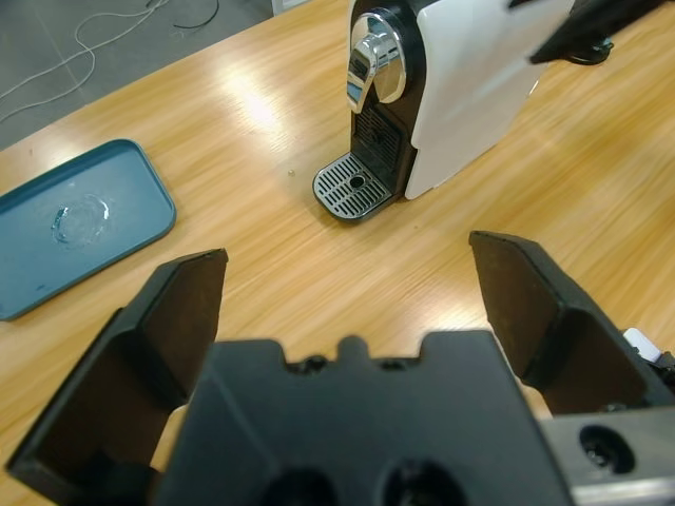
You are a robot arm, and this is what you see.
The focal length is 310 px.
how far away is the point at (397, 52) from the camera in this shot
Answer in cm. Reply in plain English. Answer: In camera coordinates, the point at (397, 52) has a depth of 23.3cm.
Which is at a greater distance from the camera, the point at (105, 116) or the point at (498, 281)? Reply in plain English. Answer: Depth comparison of the point at (105, 116) and the point at (498, 281): the farther is the point at (105, 116).
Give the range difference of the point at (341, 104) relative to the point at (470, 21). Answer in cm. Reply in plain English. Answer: Taking the point at (470, 21) as the reference, the point at (341, 104) is farther away by 23.9cm.
